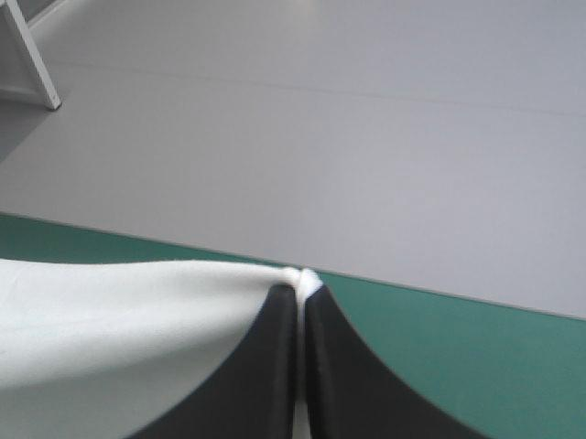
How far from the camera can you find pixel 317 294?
0.110 m

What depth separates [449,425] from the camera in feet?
0.201

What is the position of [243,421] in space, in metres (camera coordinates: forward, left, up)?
(0.063, 0.007, -0.031)

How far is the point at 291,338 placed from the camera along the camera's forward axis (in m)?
0.094

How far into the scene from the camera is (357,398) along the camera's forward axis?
0.070m

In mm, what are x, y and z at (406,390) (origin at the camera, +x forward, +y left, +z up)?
(72, -18, -31)

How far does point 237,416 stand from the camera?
0.211 ft

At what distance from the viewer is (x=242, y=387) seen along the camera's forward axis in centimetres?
7.3

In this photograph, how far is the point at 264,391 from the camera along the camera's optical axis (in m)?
0.072

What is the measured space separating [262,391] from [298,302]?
37 millimetres

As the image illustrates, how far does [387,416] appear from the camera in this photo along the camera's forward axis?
0.211 feet

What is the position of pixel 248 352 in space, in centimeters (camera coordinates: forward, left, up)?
(8.5, 0.8, -2.9)

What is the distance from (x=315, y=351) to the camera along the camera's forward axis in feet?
0.286
